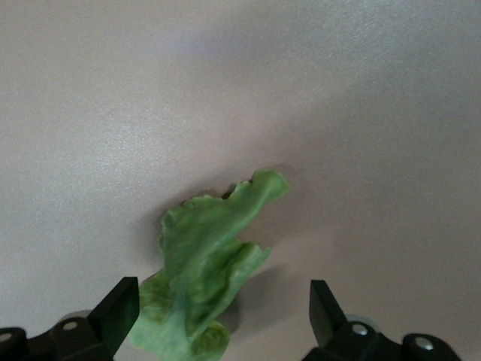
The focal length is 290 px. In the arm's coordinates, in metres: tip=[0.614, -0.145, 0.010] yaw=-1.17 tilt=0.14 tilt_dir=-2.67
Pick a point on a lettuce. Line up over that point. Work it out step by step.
Lettuce: pixel (207, 264)
Where the gripper would land: (225, 280)
Gap right in the picture ~ -0.007 m
Gap up in the picture ~ 0.026 m
Picture right, in the arm's axes = (cos(yaw), sin(yaw)) = (cos(-1.17), sin(-1.17)) = (0.390, -0.921)
Picture up, in the arm's axes = (-sin(yaw), cos(yaw)) = (0.921, 0.390)
Move = gap right * picture right + gap up * picture up = -0.007 * (0.390, -0.921) + 0.026 * (0.921, 0.390) = (0.021, 0.017) m
Goal = tip + move = (0.614, -0.145) + (0.021, 0.017) = (0.635, -0.128) m
Length of the move = sqrt(0.021**2 + 0.017**2) = 0.027 m
Lined up already (within 0.02 m)? 0.027 >= 0.02, so no
